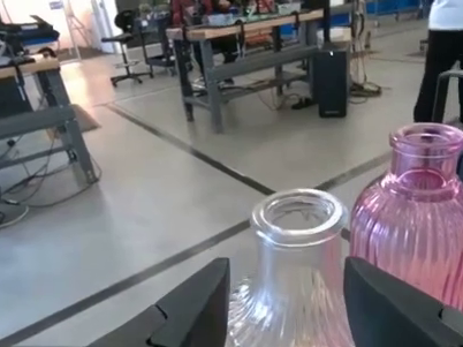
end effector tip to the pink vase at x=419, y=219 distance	8.1 centimetres
